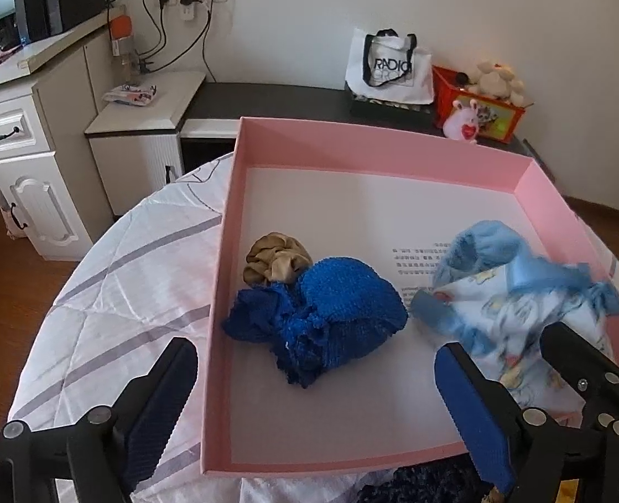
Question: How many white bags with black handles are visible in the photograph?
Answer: There is one white bag with black handles.

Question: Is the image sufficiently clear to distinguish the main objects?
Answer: Yes, the image is reasonably clear and the main objects are easy to distinguish.

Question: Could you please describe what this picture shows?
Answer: The picture shows a shallow pink box holding crumpled fabric items on a bed with striped white bedding, with black gripper jaws in the foreground and furniture along the wall behind.

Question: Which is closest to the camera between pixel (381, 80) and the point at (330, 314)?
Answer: point at (330, 314)

